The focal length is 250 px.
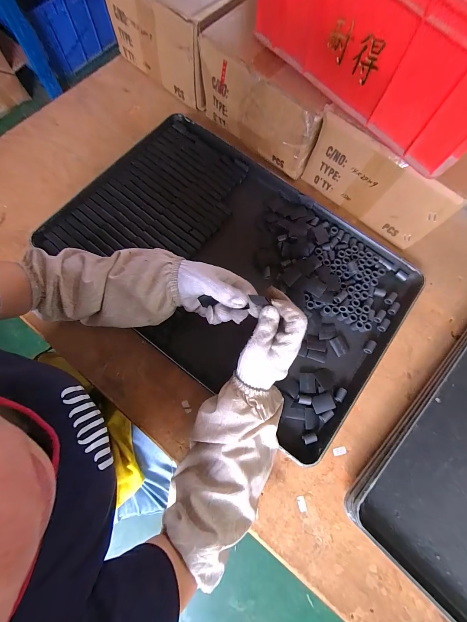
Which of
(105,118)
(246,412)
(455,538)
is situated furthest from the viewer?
(105,118)

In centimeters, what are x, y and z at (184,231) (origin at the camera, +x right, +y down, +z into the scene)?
(-8.8, -14.2, 46.5)

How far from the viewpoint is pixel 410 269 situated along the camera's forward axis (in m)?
0.47

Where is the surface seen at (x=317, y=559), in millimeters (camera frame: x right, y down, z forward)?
(119, 352, 341)

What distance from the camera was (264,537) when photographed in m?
0.35

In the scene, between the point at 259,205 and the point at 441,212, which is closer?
the point at 441,212

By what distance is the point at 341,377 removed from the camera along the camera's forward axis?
1.344 feet

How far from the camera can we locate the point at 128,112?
1.845 ft

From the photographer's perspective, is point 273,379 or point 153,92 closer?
point 273,379

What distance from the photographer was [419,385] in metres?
0.42

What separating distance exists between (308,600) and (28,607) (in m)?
1.21

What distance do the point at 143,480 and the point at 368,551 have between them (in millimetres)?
366

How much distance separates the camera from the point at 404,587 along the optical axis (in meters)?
0.34

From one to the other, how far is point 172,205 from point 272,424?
1.363 ft

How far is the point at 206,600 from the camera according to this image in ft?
2.92

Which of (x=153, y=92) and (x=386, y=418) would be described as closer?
(x=386, y=418)

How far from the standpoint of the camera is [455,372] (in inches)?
16.32

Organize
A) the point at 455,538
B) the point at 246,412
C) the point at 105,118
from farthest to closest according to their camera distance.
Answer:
the point at 105,118
the point at 455,538
the point at 246,412

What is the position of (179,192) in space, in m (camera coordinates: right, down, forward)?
(-0.104, -0.225, 0.495)

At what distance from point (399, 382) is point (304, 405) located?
0.17 metres

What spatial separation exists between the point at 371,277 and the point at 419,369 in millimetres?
177

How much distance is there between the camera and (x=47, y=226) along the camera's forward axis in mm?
459

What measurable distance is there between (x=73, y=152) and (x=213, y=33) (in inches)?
13.43
